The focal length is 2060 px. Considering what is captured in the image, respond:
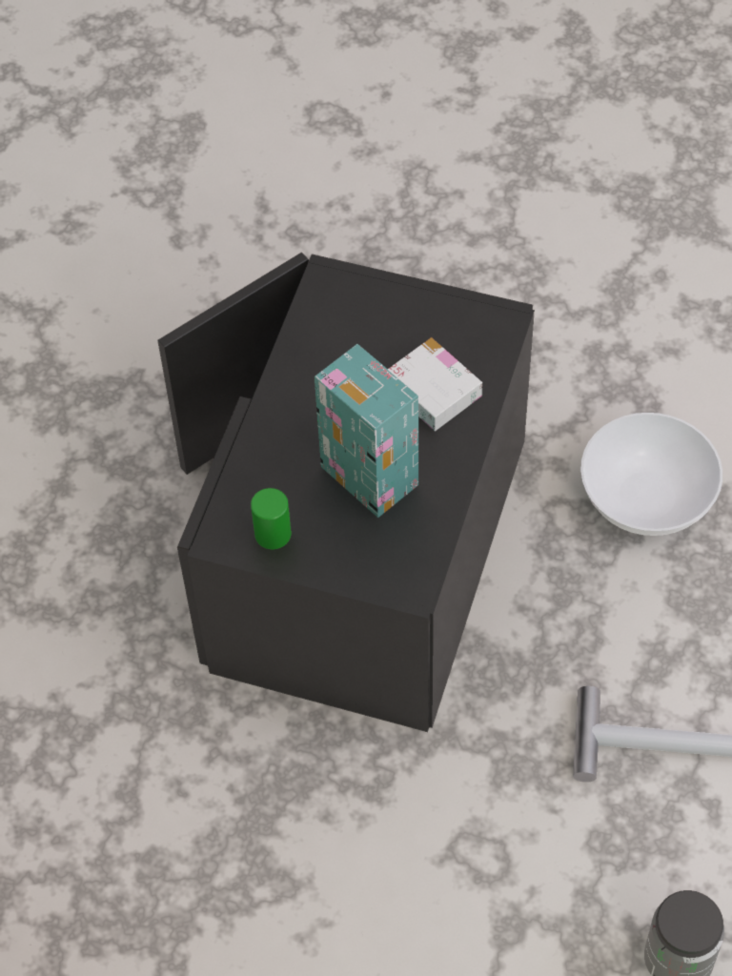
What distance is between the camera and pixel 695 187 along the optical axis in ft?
9.313

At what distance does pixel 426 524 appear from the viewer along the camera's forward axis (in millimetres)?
2235

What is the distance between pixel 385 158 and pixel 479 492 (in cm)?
74.4

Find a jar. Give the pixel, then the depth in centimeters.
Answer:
[684, 936], 214.7 centimeters

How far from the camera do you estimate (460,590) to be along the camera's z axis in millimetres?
2354

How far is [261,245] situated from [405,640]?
778mm

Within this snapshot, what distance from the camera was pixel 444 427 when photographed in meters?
2.303

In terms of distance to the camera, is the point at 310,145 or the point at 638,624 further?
the point at 310,145

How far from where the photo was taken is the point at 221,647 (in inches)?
93.83

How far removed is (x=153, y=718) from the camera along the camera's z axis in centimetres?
242.2

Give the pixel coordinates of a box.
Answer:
(368, 430)

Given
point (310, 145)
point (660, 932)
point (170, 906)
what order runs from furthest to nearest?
1. point (310, 145)
2. point (170, 906)
3. point (660, 932)

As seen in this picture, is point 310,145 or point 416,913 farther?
point 310,145

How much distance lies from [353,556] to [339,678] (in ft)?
0.659

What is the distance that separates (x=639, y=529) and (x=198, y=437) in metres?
0.553

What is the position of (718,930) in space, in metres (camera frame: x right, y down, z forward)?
(0.367, 0.461, 2.150)

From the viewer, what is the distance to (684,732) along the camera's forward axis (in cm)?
237.1

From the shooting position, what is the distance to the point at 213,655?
240.7 centimetres

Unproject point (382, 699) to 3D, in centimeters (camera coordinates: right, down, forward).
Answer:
(1.9, 24.2, 236.7)
